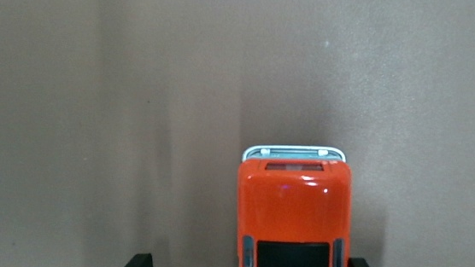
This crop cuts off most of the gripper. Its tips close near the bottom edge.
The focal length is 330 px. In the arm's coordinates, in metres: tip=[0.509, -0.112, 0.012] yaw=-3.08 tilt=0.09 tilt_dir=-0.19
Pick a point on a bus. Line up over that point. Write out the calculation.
Bus: at (292, 255)
Spot straight below the gripper: (253, 264)
Gap right in the picture: about 0.019 m
Gap up in the picture: about 0.018 m
Picture right, in the arm's axes = (cos(yaw), sin(yaw)) = (cos(-3.08), sin(-3.08)) = (-0.998, -0.062)
Picture up, in the arm's axes = (-sin(yaw), cos(yaw)) = (0.062, -0.998)
Move = gap right * picture right + gap up * picture up = 0.019 * (-0.998, -0.062) + 0.018 * (0.062, -0.998) = (-0.018, -0.019) m
New position = tip + move = (0.509, -0.112) + (-0.018, -0.019) = (0.491, -0.131) m
Distance to move = sqrt((-0.018)^2 + (-0.019)^2) = 0.026 m
Already lined up (within 0.02 m)? 0.026 >= 0.02, so no
